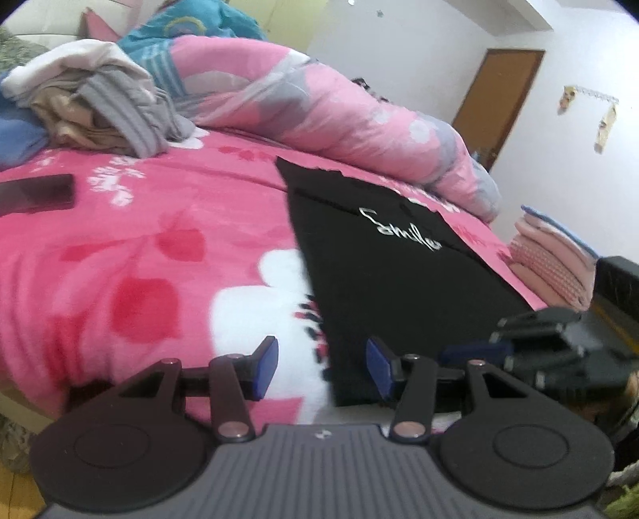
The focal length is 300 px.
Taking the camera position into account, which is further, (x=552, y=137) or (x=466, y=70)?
(x=466, y=70)

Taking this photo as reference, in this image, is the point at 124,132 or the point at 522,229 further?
the point at 522,229

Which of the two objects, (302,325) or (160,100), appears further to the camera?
(160,100)

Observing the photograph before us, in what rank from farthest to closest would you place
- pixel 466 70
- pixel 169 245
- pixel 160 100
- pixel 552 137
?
1. pixel 466 70
2. pixel 552 137
3. pixel 160 100
4. pixel 169 245

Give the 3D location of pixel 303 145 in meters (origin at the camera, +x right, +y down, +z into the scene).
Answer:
(-0.049, -0.346, 0.740)

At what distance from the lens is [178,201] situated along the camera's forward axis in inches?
11.81

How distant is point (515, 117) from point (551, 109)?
0.355m

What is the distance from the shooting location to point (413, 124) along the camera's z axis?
0.845m

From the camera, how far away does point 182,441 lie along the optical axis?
54 millimetres

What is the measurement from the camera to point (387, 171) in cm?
87.6

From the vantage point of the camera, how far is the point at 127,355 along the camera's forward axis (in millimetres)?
132

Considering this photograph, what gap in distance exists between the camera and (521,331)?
19.6cm

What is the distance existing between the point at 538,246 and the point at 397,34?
2.444m

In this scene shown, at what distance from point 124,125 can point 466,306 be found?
548 mm

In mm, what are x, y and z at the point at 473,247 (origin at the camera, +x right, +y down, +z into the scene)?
(392, -74, 708)

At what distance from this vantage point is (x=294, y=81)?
2.039 feet

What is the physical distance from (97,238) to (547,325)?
36.1 centimetres

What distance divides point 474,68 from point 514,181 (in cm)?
143.3

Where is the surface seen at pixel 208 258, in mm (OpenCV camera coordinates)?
(-93, -15, 232)

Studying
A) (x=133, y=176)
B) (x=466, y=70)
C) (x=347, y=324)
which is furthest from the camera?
(x=466, y=70)

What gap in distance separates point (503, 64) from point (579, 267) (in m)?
2.481

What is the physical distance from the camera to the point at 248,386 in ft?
0.314

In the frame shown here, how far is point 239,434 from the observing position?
0.060 meters
